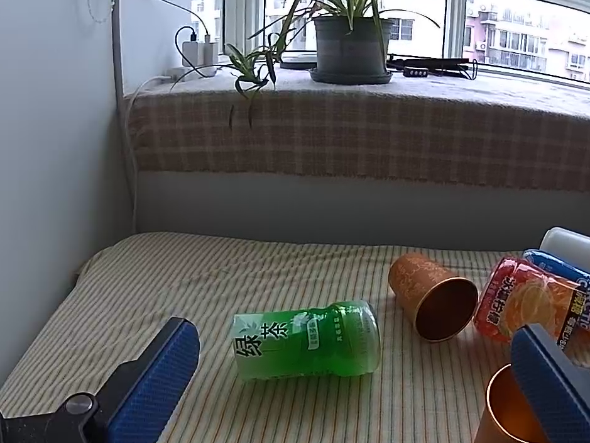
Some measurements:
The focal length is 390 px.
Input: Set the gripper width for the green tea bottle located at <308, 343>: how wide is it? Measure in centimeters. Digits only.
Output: 5.4
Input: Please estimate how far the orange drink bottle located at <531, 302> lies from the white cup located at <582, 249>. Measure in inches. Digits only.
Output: 5.9
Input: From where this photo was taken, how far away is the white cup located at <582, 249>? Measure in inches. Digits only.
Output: 15.9
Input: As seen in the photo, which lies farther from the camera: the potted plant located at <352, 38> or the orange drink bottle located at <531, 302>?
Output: potted plant
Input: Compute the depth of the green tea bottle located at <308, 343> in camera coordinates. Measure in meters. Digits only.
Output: 0.292
